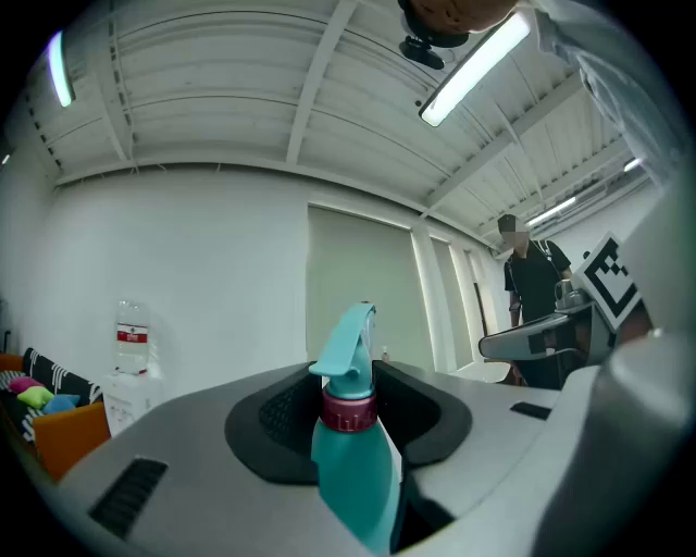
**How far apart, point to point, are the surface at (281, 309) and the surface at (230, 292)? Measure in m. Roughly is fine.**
0.39 m

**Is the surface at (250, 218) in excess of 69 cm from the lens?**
yes

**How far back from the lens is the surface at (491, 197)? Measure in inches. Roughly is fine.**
80 in

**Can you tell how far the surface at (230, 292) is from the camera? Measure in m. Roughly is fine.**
1.01 m

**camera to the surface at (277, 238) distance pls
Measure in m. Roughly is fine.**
1.28 m

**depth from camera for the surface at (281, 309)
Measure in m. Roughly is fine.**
1.12 m

